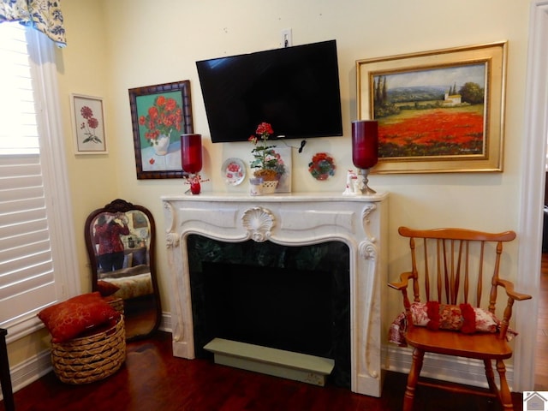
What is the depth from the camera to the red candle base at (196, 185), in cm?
252.8
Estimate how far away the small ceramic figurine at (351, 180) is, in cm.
218.0
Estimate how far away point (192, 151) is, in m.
2.549
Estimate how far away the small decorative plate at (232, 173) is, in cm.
262.3
